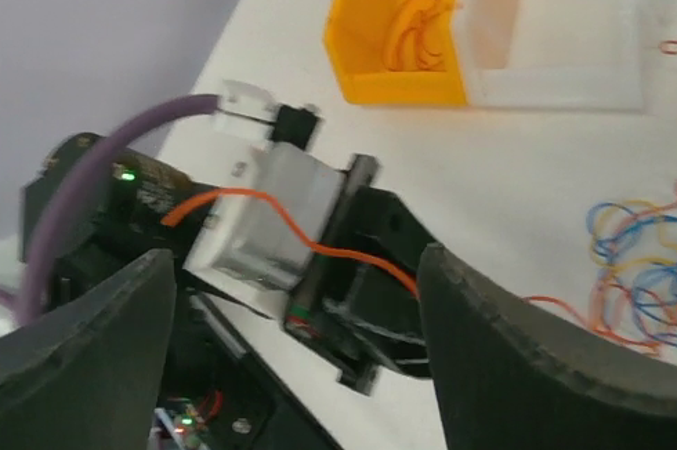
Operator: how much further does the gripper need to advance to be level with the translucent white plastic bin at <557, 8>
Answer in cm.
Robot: around 31.9 cm
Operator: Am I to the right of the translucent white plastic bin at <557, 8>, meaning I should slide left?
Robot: nope
